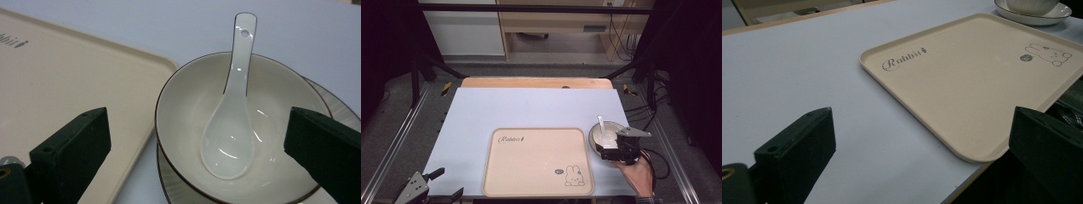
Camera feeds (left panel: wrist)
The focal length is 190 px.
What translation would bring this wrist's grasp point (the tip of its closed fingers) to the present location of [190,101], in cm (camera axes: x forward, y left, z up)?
(4.5, 0.0, 0.7)

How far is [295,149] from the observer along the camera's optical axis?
0.085 metres

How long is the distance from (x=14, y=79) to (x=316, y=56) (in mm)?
393

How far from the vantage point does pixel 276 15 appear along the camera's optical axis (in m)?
0.289

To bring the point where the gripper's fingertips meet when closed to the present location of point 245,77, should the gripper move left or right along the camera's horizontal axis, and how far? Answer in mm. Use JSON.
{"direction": "right", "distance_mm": 45}

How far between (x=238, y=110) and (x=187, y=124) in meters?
0.045

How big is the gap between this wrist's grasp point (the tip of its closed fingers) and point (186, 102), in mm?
43

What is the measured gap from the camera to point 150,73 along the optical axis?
0.766ft

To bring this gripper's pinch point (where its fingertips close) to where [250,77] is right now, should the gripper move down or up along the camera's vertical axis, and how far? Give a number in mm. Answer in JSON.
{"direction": "up", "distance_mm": 27}

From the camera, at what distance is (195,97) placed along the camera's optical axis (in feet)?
0.521

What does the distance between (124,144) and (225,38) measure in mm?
195

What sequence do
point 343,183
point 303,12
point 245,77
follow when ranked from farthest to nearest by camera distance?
1. point 303,12
2. point 245,77
3. point 343,183

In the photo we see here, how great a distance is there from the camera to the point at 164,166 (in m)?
0.149

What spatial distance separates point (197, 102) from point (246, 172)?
6.9 centimetres

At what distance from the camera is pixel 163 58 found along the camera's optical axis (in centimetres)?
23.5

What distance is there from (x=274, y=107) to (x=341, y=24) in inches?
9.13

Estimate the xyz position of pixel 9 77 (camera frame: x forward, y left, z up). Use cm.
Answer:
(24.0, 22.2, 3.1)

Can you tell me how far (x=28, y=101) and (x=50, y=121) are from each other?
0.045 m

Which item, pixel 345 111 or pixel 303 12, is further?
pixel 303 12

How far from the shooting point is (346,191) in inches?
2.55

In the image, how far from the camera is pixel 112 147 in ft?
0.604

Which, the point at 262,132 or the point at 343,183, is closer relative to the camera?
the point at 343,183

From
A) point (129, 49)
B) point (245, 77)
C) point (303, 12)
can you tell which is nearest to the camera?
point (245, 77)

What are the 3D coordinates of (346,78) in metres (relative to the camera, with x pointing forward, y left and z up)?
(0.220, -0.199, 0.028)

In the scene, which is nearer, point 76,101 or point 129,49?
point 76,101

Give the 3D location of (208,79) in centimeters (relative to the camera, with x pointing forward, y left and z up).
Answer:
(15.8, -2.4, 1.9)
